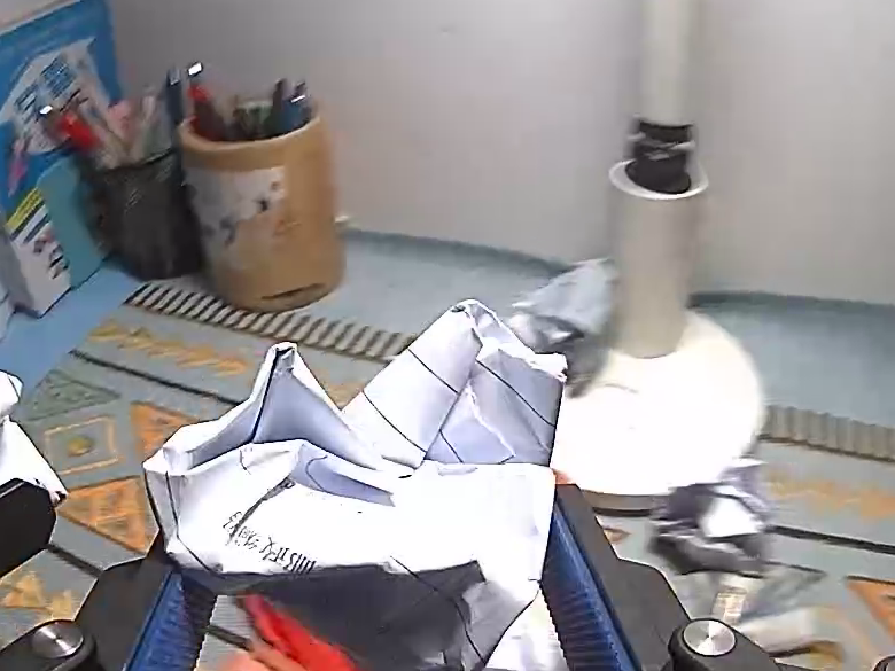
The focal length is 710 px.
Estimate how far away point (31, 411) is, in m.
0.419
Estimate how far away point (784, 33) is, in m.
0.314
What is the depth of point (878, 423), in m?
0.328
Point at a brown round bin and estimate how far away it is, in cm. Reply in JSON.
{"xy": [265, 208], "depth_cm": 42.8}
